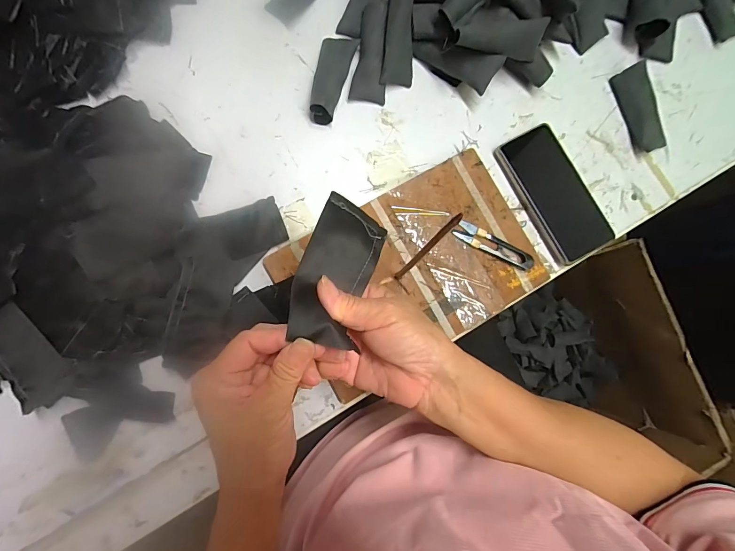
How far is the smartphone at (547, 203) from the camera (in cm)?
43.2
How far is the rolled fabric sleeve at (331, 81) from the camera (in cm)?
42.1
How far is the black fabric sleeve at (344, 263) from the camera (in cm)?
25.8
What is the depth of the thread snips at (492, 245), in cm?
41.8
